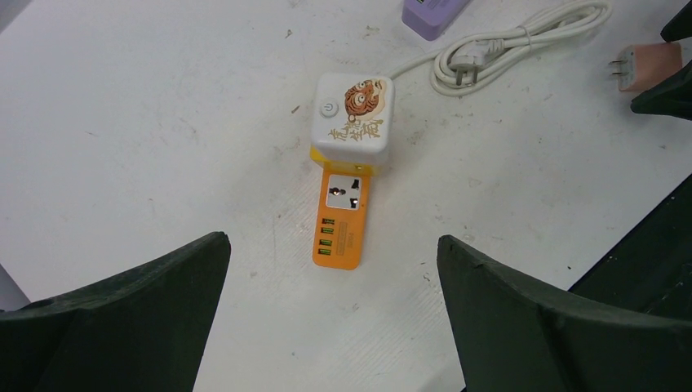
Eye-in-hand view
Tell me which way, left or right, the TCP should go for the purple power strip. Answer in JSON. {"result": "right"}
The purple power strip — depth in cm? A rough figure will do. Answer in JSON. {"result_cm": 37}
